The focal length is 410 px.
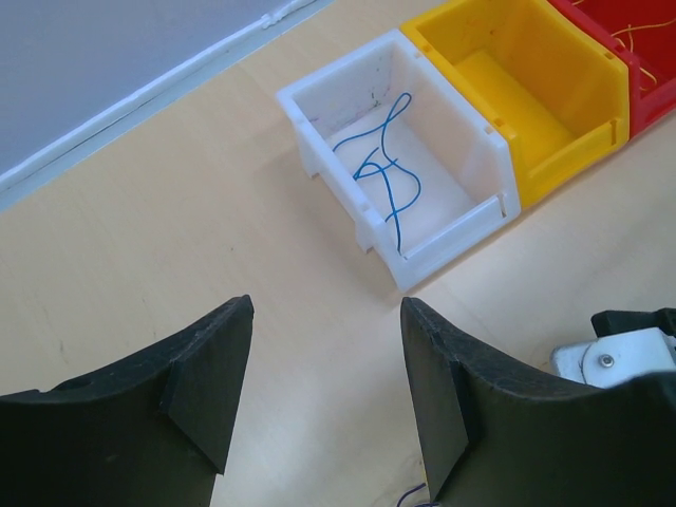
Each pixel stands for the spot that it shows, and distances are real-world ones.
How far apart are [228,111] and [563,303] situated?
353 mm

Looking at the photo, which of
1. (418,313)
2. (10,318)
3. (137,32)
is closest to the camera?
(418,313)

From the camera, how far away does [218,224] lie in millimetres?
370

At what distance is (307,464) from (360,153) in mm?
263

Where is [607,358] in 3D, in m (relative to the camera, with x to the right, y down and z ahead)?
(0.135, 0.050, 0.207)

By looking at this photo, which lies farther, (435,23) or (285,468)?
(435,23)

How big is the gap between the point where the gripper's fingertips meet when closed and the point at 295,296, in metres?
0.197

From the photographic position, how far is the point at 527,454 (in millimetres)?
55

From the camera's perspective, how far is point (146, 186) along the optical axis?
38.7 centimetres

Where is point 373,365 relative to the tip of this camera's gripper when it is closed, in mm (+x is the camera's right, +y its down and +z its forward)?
(31, 67, 172)

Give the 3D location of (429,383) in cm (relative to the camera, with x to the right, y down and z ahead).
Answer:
(2.2, 3.1, 10.3)

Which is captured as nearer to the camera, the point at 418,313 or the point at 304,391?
the point at 418,313

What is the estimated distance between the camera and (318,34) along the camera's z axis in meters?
0.441

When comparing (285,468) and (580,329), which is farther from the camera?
(580,329)

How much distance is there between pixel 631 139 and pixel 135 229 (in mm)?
462

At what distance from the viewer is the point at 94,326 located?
344 millimetres

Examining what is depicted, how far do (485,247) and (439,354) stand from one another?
27.7cm

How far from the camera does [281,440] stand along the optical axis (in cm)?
30.6

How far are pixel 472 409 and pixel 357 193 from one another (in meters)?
0.226

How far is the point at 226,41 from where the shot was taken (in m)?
0.444

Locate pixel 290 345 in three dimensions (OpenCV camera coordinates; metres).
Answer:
(-0.040, 0.069, 0.330)

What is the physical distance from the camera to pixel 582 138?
0.327 meters

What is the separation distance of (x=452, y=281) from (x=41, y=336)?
0.347 metres

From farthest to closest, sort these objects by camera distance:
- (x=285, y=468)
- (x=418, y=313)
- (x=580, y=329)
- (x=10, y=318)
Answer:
1. (x=10, y=318)
2. (x=580, y=329)
3. (x=285, y=468)
4. (x=418, y=313)

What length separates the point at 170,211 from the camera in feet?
1.235

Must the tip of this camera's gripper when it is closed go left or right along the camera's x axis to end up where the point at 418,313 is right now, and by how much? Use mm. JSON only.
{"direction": "right", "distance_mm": 29}

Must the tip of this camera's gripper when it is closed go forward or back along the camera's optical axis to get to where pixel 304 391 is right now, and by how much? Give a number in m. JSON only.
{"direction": "forward", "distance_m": 0.168}
